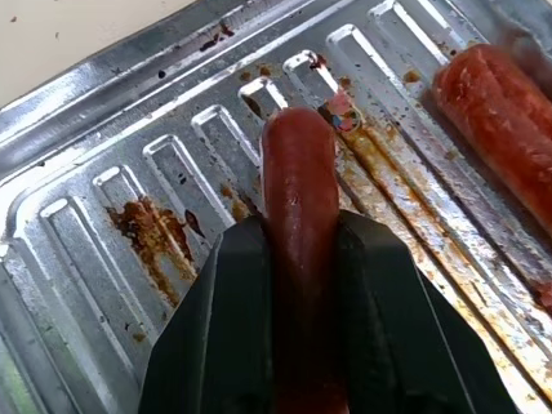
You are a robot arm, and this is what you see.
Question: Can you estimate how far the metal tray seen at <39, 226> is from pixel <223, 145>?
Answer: 1.8 inches

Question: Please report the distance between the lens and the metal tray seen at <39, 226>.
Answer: 4.5 inches

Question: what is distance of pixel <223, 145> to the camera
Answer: 4.7 inches

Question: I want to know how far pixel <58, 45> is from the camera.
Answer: 5.0 inches

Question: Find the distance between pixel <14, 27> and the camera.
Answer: 5.1 inches

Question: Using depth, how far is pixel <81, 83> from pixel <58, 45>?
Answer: 0.8 inches

